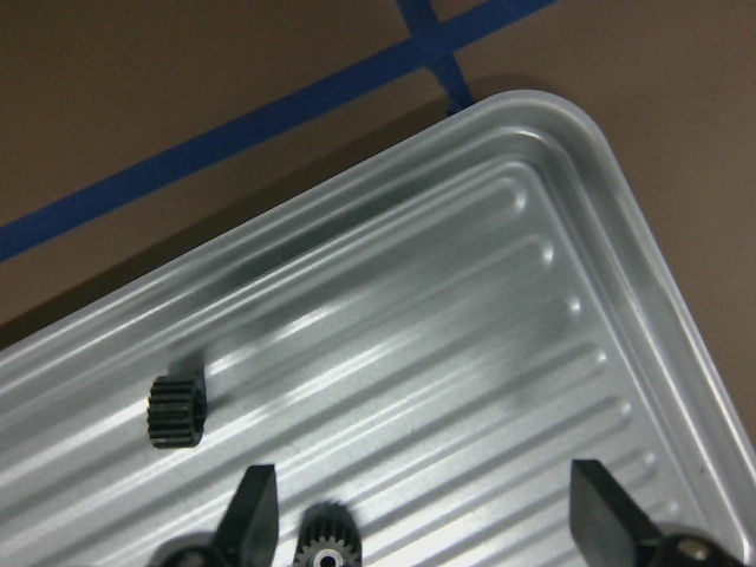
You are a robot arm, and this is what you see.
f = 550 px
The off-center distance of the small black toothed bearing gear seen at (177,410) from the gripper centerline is 70 millimeters to the left.
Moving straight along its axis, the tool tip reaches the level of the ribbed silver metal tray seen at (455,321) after 25 millimeters.
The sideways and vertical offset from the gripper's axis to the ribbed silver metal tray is 13 millimeters to the right and 43 millimeters up.
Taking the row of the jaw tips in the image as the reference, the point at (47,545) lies below it.
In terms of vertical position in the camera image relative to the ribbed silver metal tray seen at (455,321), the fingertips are further down.
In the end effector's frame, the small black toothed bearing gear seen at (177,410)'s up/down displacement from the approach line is 21 millimeters up.
